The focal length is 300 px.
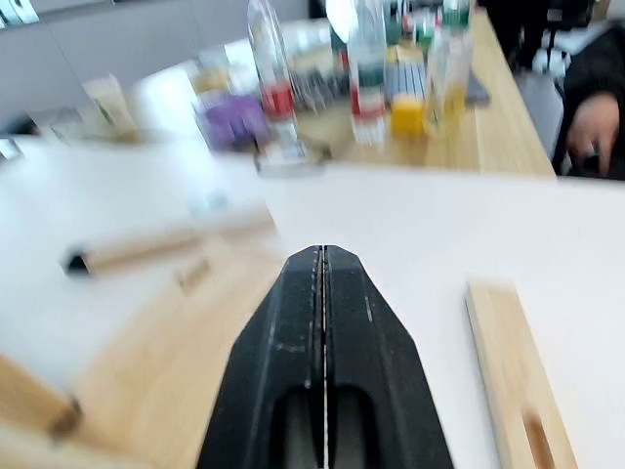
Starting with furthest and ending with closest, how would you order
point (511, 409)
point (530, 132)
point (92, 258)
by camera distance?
point (530, 132), point (92, 258), point (511, 409)

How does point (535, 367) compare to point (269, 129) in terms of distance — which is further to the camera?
point (269, 129)

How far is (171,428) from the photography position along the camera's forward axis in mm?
174

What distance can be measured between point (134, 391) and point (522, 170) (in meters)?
0.48

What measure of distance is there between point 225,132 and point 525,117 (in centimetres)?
52.5

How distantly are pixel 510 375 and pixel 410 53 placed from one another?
0.84m

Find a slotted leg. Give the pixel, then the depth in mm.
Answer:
(508, 362), 188 mm

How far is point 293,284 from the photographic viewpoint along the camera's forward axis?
7.1cm

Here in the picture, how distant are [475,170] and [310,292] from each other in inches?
16.18

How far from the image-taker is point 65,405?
0.622 feet

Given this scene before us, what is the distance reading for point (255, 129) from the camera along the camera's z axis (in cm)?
55.6

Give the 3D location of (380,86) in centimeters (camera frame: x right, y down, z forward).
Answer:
(10.1, -26.0, 49.8)

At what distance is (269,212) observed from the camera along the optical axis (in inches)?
13.95

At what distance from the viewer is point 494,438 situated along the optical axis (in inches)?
6.76

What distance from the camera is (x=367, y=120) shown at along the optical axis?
51.2cm

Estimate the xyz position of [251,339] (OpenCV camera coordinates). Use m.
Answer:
(-0.014, 0.020, 0.061)

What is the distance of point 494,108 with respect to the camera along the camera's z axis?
1.725ft

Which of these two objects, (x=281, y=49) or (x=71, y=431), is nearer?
(x=71, y=431)
